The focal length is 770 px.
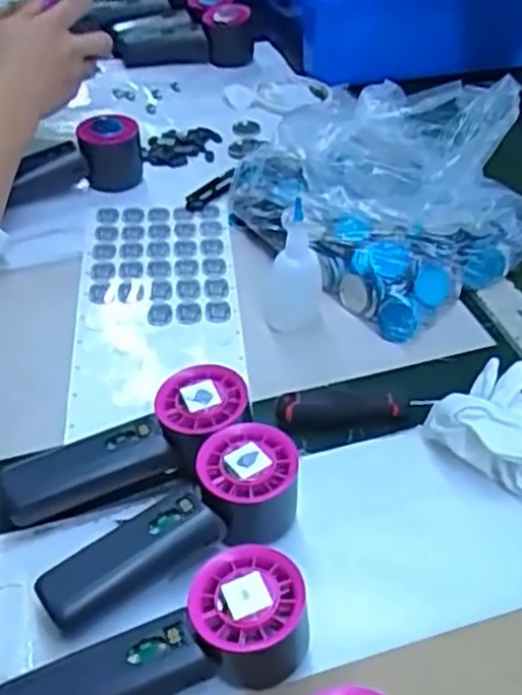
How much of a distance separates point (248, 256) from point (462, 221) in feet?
0.596

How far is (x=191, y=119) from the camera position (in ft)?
2.883

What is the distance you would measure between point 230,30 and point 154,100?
136mm

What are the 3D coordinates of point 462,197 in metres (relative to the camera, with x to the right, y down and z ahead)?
(0.164, -0.121, 0.633)

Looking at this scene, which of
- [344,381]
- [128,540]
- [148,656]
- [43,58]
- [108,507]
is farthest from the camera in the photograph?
[43,58]

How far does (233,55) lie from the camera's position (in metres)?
0.996

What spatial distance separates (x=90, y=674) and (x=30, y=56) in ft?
1.689

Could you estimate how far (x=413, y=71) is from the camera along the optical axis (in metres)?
1.026

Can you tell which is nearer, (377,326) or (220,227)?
(377,326)

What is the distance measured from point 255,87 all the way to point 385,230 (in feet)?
1.267

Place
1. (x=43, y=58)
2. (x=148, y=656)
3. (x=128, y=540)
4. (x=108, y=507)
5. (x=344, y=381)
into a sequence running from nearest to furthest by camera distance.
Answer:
1. (x=148, y=656)
2. (x=128, y=540)
3. (x=108, y=507)
4. (x=344, y=381)
5. (x=43, y=58)

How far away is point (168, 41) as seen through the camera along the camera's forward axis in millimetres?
1021

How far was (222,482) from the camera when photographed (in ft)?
1.390

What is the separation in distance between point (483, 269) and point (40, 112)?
40.0cm

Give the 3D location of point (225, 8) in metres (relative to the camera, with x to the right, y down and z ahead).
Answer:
(-0.042, -0.408, 0.976)

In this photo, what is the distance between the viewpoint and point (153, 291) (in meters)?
0.642

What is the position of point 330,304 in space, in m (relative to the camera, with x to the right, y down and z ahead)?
(0.056, -0.034, 0.629)

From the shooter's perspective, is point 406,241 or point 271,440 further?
point 406,241

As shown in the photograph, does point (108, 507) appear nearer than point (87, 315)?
Yes

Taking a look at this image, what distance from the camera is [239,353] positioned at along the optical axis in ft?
1.914

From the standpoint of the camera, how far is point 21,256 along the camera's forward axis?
0.677 metres

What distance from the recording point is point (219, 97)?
3.000 ft

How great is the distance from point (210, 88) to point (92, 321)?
45.3cm
